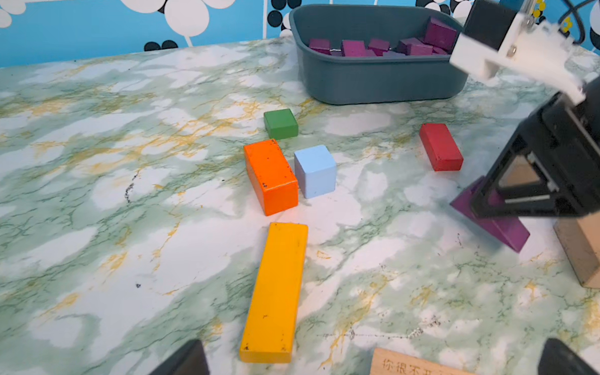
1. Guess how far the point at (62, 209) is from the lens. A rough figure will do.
31 centimeters from the camera.
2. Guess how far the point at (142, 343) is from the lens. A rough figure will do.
24 centimeters from the camera.
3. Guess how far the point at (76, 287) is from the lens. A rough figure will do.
27 centimeters from the camera.
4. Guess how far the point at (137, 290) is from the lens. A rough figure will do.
26 centimeters from the camera.
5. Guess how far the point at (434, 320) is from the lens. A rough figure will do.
23 centimeters from the camera.
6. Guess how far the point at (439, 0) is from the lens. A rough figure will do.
64 centimeters from the camera.
